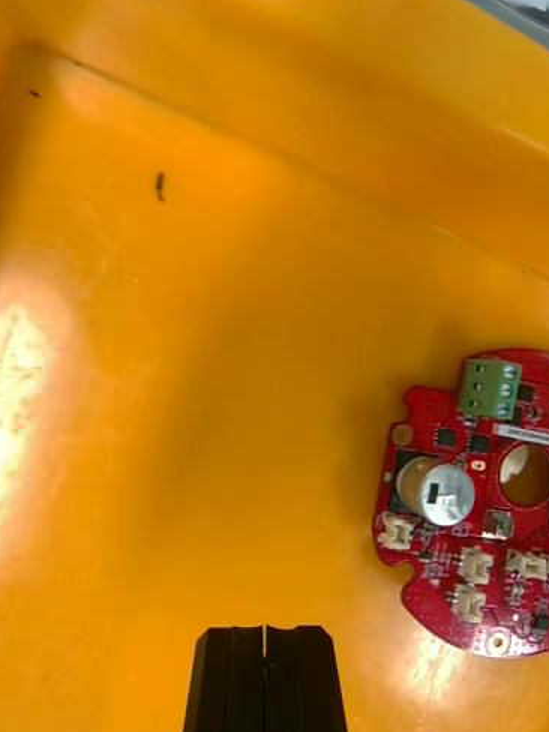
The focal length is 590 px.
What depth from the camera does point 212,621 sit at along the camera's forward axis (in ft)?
0.57

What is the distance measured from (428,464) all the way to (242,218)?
82 millimetres

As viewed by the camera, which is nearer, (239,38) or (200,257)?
(239,38)

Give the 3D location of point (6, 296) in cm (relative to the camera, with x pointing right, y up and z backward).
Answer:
(-6.9, 1.8, -15.0)

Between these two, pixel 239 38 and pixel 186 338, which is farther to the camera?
pixel 186 338

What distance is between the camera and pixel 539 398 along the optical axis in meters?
0.17

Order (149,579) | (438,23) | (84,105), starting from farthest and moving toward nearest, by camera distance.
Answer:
(149,579) > (84,105) > (438,23)

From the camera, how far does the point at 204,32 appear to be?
106 mm

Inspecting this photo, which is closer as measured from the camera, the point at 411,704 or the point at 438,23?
the point at 438,23

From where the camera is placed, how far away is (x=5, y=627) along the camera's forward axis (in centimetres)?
16.2

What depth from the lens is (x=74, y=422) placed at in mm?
157

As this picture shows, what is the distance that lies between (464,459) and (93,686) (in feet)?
0.41

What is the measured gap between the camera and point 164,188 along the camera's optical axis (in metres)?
0.15

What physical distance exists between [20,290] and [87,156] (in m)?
0.04

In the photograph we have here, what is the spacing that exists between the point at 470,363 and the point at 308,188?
6.8 centimetres

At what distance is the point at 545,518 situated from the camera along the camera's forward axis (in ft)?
0.58

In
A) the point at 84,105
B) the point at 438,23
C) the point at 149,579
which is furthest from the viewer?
the point at 149,579

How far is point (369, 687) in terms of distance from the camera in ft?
0.61

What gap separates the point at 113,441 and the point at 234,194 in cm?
7.4

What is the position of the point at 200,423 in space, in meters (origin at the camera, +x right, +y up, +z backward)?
(-0.021, -0.016, -0.163)

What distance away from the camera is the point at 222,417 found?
0.16 m

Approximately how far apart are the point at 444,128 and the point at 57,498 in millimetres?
131

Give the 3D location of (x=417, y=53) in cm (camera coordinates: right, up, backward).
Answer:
(2.3, 5.0, -9.5)
